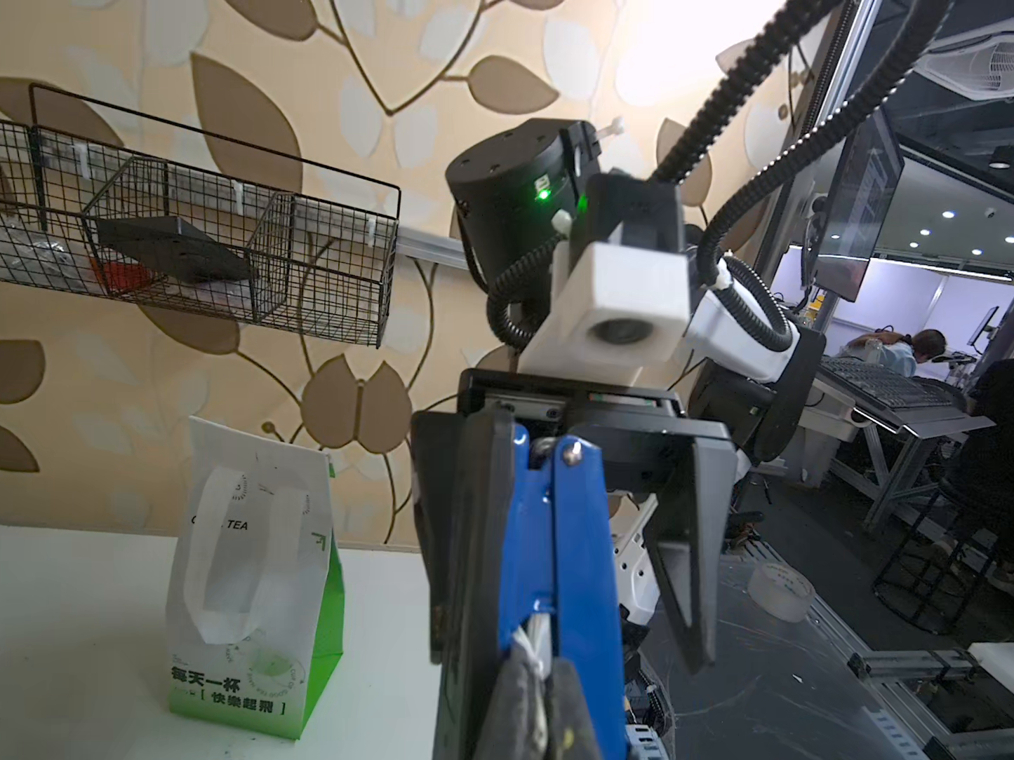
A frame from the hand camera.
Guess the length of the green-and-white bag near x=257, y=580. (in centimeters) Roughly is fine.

25 cm

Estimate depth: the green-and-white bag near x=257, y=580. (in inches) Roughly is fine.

16 in

